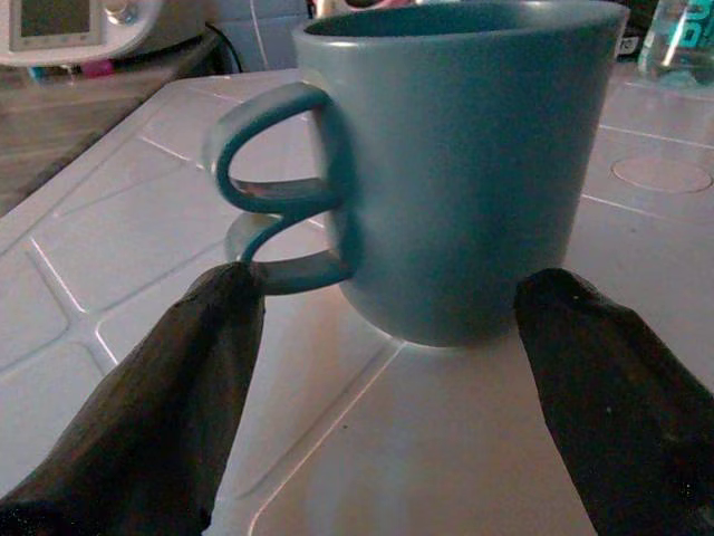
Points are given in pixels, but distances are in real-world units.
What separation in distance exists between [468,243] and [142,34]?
1.942 ft

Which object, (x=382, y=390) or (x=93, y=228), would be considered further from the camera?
(x=93, y=228)

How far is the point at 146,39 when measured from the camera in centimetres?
57.8

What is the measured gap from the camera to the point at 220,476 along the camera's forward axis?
0.246 feet

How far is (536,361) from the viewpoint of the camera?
0.306 ft

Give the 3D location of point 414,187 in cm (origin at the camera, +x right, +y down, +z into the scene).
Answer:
(1.4, -1.8, 11.0)

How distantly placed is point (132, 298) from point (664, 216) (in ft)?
0.76

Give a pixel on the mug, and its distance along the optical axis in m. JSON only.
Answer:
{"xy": [469, 168], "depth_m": 0.105}

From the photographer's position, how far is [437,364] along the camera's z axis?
0.14 metres

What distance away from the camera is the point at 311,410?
129mm

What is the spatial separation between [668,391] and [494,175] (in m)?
0.06

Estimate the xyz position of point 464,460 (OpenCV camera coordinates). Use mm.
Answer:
(27, 50, 113)

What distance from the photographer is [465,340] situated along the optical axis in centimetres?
14.3

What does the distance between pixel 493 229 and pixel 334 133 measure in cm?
4.7

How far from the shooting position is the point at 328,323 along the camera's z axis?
0.518 feet

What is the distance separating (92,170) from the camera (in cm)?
31.1

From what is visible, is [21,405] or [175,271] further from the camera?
[175,271]

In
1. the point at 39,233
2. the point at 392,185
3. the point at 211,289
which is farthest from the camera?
the point at 39,233
